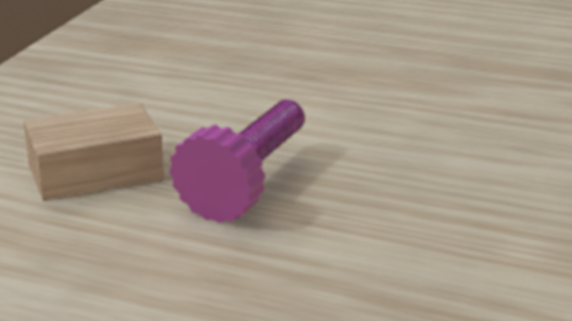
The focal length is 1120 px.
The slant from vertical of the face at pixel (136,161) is 0°.
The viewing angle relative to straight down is 63°.
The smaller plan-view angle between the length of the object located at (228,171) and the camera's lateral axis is 62°.
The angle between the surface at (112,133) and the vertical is 88°.
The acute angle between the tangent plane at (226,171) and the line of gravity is 0°.
